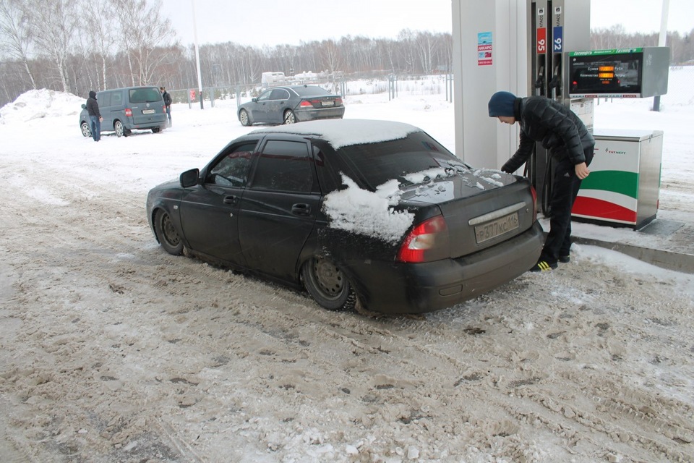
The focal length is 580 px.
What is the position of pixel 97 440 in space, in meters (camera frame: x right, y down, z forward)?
(-1.37, 1.15, 3.17)

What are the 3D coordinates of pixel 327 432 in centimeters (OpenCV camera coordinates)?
(-10, 109, 314)

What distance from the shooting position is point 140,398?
3596mm

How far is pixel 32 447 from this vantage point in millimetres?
3146

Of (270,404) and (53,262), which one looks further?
(53,262)

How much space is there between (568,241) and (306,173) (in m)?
2.70

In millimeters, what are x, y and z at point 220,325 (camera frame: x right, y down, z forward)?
(-1020, 753, 4656)

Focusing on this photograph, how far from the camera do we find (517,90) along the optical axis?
23.1ft

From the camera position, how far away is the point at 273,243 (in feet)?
16.2

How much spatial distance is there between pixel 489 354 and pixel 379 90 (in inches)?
1452

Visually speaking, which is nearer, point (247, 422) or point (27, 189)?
point (247, 422)

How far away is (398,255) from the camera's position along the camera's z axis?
4031 mm

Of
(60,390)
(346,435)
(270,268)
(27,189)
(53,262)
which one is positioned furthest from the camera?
(27,189)

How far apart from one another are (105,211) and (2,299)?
4.05m

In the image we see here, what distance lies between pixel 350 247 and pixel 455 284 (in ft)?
2.67

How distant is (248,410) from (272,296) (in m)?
1.86

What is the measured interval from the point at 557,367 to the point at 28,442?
3156mm

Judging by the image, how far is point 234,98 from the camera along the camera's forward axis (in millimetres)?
41594

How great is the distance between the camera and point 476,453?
9.53 ft

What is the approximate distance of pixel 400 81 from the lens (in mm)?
40375

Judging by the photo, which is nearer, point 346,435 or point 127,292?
point 346,435

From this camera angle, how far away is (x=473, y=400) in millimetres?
3395

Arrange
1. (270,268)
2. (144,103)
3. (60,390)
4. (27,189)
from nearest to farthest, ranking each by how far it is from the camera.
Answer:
(60,390) < (270,268) < (27,189) < (144,103)
